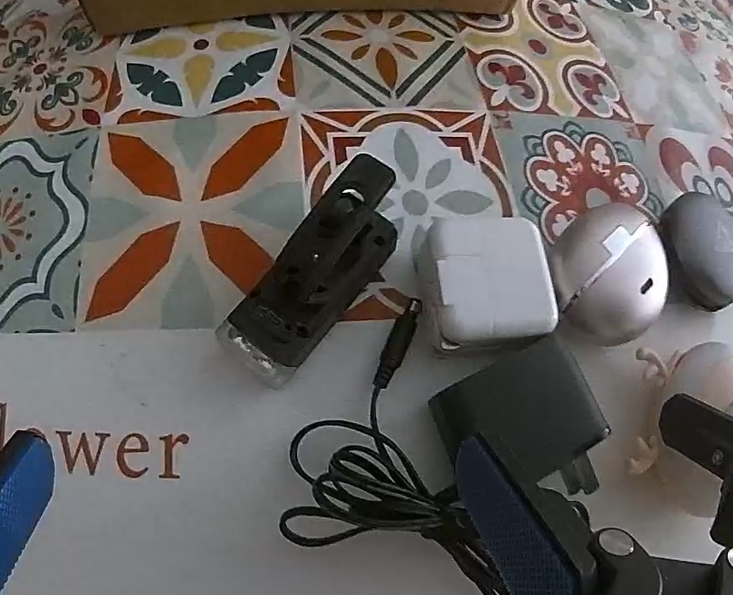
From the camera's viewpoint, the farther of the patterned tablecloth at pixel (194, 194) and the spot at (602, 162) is the spot at (602, 162).
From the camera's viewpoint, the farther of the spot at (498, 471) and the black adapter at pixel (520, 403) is the black adapter at pixel (520, 403).
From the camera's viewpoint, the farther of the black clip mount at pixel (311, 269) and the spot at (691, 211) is the spot at (691, 211).
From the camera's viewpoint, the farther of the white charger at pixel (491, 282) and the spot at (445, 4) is the spot at (445, 4).
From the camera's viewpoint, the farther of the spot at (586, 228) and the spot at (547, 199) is the spot at (547, 199).
